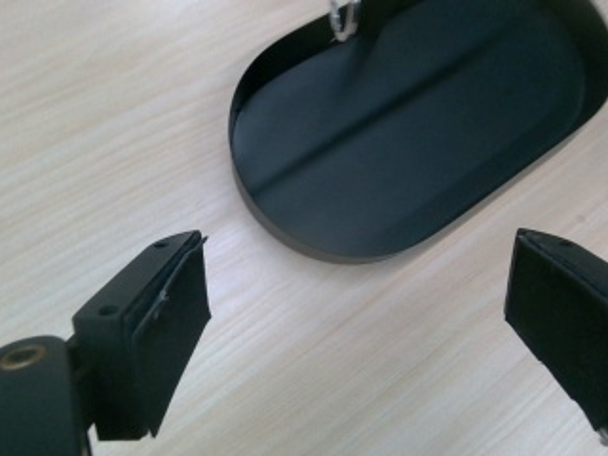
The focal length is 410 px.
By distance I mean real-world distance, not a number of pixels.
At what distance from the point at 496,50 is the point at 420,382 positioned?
24.8cm

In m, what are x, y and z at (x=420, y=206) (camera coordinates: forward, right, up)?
(0.270, 0.077, 0.014)

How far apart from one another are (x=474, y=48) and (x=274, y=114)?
162mm

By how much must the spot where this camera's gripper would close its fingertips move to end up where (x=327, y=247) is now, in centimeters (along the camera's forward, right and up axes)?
(14.2, 0.1, -0.5)

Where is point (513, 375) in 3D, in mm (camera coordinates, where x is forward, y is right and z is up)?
(249, 130, -91)

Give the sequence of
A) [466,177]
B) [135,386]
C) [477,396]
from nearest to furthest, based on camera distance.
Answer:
1. [135,386]
2. [477,396]
3. [466,177]

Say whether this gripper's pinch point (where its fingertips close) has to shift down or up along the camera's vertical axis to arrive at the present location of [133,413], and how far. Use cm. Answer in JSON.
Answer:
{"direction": "down", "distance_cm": 2.3}

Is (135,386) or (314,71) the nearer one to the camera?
(135,386)

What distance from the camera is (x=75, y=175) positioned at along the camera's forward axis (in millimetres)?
249

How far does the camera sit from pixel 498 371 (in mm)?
248

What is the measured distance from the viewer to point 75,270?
23.5 centimetres

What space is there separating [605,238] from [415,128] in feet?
0.508

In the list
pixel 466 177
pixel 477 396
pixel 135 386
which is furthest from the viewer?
pixel 466 177

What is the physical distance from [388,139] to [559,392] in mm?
194

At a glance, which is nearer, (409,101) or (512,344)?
(512,344)

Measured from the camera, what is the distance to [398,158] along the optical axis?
276 millimetres

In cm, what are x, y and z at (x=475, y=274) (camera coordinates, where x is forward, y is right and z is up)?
(26.3, 11.1, -3.0)

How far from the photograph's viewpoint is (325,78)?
28.3 centimetres

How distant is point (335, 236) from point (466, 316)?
0.096 metres

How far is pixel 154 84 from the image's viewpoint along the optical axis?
270 mm

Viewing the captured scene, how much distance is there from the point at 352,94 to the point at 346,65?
0.022 metres

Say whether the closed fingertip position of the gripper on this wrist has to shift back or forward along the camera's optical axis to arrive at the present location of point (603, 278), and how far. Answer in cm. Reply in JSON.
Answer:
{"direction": "back", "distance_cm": 4.1}

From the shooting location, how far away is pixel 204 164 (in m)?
0.260

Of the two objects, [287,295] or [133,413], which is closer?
[133,413]

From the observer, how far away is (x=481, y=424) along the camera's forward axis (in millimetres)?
239

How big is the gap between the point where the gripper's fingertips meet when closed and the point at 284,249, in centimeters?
14.2

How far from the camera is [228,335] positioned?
0.236m
